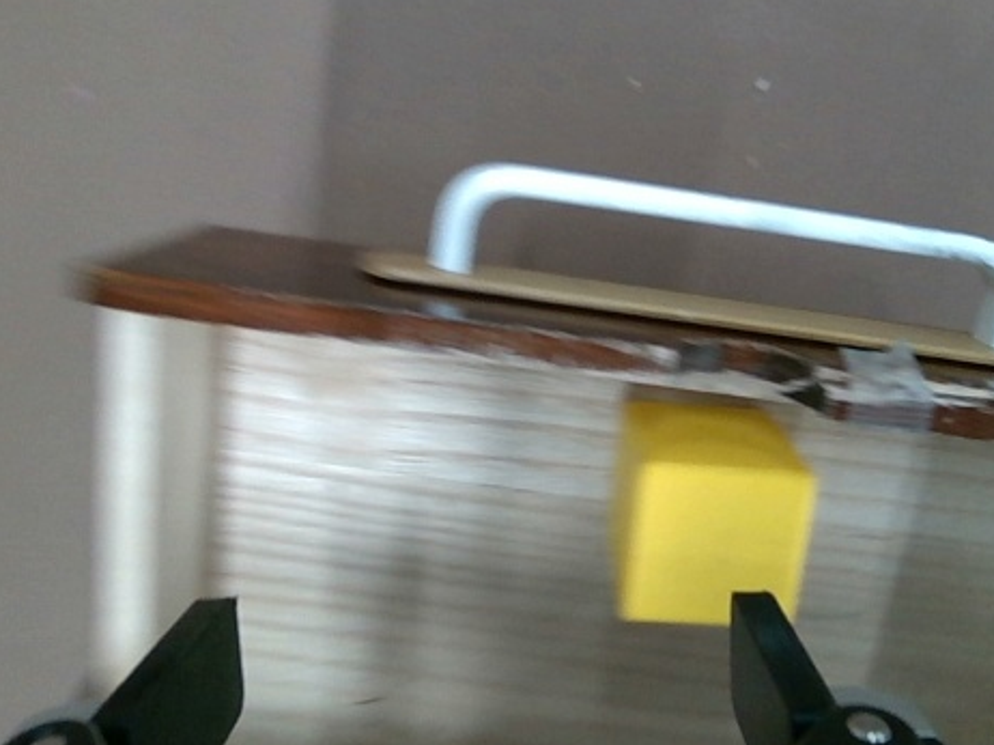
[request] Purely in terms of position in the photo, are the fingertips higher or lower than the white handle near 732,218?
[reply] lower
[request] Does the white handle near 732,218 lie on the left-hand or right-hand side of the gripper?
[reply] right
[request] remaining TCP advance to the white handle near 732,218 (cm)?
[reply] 6.8
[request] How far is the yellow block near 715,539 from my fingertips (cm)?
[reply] 8.4
